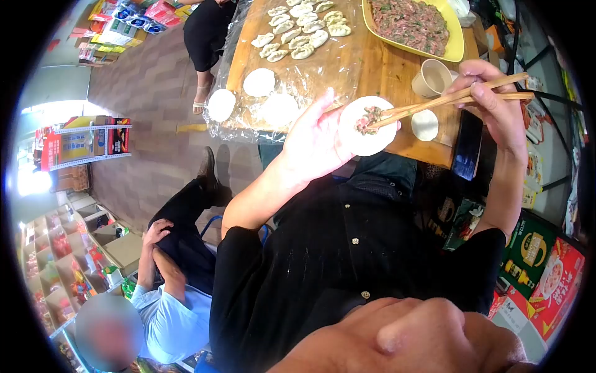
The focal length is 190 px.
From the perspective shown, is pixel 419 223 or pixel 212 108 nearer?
pixel 212 108

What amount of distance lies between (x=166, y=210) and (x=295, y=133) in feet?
2.742

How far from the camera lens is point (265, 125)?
0.412m

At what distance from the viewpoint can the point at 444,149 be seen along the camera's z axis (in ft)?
1.134

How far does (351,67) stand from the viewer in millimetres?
346

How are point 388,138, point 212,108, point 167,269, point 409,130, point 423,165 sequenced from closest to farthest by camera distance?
1. point 388,138
2. point 409,130
3. point 212,108
4. point 167,269
5. point 423,165

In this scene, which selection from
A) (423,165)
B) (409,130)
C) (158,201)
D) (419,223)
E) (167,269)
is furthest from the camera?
(158,201)

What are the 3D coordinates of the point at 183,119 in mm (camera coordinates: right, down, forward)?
(-909, -539, 1176)

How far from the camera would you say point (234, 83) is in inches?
15.75

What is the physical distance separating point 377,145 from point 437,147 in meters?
0.251

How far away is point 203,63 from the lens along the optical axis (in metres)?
0.620

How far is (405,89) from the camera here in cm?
33.5

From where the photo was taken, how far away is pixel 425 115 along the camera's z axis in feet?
1.099

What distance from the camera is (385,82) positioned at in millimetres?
341

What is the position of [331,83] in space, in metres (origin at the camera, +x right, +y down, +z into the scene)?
(0.063, -0.229, 0.364)

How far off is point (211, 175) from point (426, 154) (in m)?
1.044

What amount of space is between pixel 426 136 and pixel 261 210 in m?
0.377

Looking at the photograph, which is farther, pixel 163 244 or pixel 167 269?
pixel 163 244

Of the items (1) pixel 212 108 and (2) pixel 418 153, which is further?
(1) pixel 212 108

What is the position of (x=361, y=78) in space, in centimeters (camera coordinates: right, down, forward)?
(12.7, -24.1, 35.0)

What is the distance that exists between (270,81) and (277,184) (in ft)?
0.847

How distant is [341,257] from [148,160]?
1787 mm

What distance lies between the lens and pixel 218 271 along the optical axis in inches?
11.10
